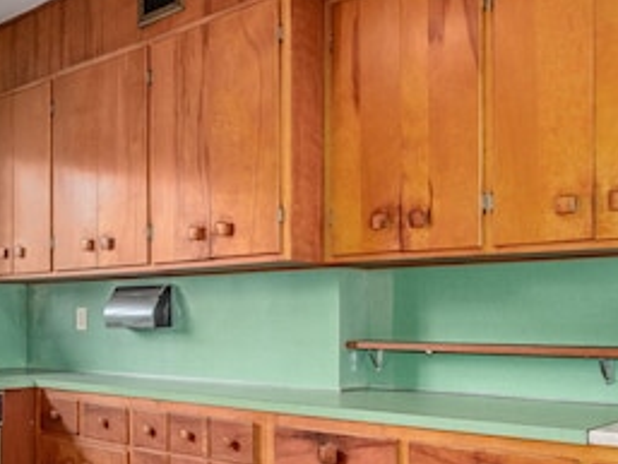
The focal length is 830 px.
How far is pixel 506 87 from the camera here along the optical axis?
2632 millimetres

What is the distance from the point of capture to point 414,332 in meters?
3.15

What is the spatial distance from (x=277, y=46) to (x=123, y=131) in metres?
0.85

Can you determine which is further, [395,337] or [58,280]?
[58,280]

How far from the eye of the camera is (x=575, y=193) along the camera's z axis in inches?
97.6

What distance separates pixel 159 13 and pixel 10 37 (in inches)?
43.0

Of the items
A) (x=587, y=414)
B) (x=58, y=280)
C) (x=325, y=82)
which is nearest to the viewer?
(x=587, y=414)

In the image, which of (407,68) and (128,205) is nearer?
(407,68)

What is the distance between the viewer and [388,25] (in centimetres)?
287

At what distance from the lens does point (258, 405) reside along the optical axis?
2.72 m

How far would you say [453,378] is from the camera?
301 cm

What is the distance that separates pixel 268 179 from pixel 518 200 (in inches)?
32.5

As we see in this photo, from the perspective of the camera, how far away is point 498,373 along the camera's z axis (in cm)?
290

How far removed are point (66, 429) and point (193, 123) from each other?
1.39 meters

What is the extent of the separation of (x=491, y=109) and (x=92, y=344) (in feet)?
7.44

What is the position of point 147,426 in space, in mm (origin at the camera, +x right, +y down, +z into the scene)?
(-614, 742, 3053)

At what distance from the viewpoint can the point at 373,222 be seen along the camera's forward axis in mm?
2838

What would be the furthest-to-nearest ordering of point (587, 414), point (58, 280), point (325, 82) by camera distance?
1. point (58, 280)
2. point (325, 82)
3. point (587, 414)

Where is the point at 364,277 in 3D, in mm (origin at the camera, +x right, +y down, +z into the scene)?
(197, 179, 3199)

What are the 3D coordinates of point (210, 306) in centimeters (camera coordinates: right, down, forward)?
(-43, 32, 353)

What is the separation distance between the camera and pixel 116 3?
138 inches

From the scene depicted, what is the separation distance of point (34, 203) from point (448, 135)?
6.61ft

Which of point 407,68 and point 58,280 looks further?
point 58,280
